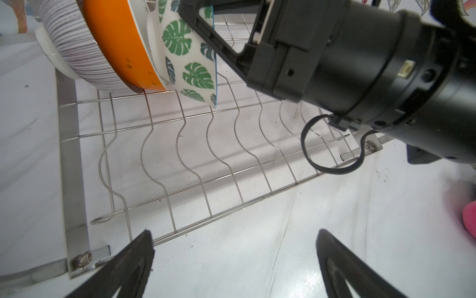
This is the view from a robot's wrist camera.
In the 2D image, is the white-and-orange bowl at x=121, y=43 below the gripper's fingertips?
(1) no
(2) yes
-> 1
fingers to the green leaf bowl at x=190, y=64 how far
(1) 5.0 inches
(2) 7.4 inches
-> 1
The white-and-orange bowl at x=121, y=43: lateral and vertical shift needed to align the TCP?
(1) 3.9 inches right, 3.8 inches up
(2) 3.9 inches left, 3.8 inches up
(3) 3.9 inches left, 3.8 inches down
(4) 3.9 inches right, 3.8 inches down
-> 2
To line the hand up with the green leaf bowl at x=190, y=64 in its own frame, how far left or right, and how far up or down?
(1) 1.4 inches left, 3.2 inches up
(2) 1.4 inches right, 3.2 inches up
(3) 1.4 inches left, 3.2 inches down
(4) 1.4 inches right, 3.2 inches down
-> 1
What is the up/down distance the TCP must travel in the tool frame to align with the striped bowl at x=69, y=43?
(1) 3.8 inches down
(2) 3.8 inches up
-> 2
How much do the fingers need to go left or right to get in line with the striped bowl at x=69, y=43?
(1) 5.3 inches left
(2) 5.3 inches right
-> 1
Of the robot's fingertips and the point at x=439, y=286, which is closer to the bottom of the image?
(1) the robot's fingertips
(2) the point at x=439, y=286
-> 2
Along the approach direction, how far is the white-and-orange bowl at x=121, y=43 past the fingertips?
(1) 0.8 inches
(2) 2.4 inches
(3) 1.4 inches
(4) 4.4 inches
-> 4
